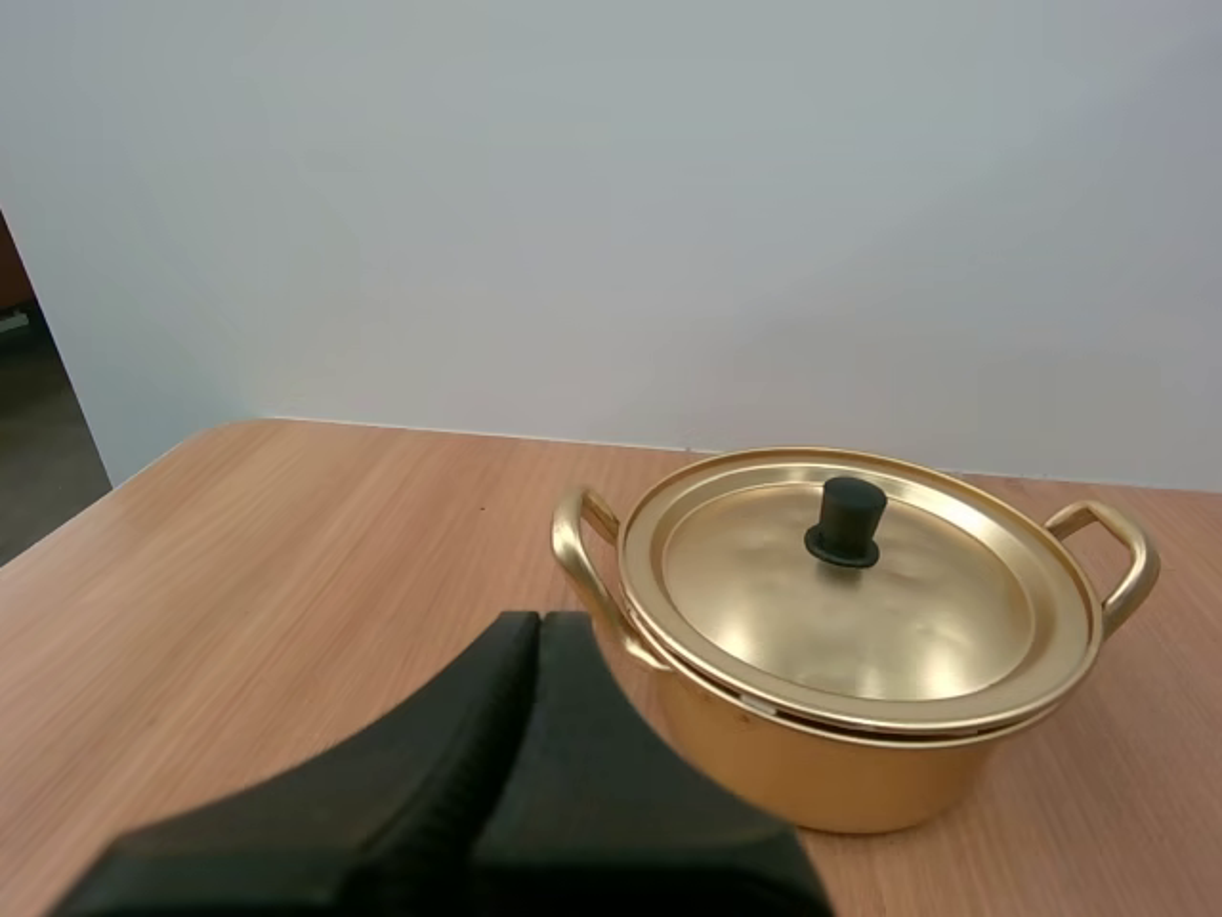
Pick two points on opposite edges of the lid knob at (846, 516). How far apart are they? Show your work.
Real span ≈ 3.0 cm
Edge pixels: (840, 564), (852, 478)
Span in the image = √((852 - 840)² + (564 - 478)²) = 87 px
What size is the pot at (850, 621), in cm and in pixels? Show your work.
Real span ≈ 15.5 cm
Edge pixels: (571, 584), (1070, 689)
Span in the image = √((1070 - 571)² + (689 - 584)²) = 510 px
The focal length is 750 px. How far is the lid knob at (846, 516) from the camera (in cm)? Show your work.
Depth = focal length × real span / span in the image = 750 × 3.0 / 87 = 25.9 cm
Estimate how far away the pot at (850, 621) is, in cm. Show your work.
Depth = focal length × real span / span in the image = 750 × 15.5 / 510 = 22.8 cm
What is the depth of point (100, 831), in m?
0.243
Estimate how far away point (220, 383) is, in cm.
52.1
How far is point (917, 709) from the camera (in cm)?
20.6
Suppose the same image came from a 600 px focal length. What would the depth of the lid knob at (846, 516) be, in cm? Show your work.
Depth = focal length × real span / span in the image = 600 × 3.0 / 87 = 20.7 cm
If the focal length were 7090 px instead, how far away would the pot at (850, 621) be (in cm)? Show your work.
Depth = focal length × real span / span in the image = 7090 × 15.5 / 510 = 215.5 cm
